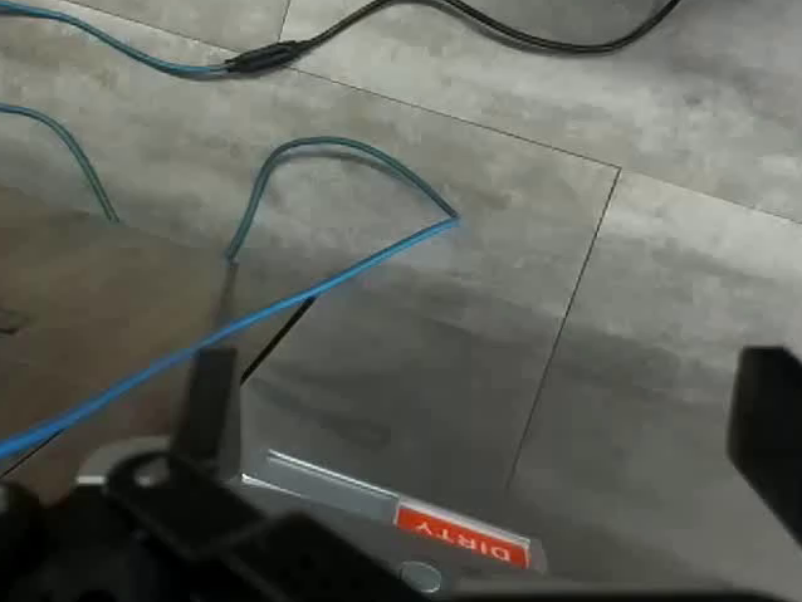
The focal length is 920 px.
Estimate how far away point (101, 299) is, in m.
0.84
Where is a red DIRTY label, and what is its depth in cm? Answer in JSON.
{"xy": [497, 544], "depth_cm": 52.1}
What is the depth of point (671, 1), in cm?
109.8
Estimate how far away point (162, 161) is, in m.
1.21
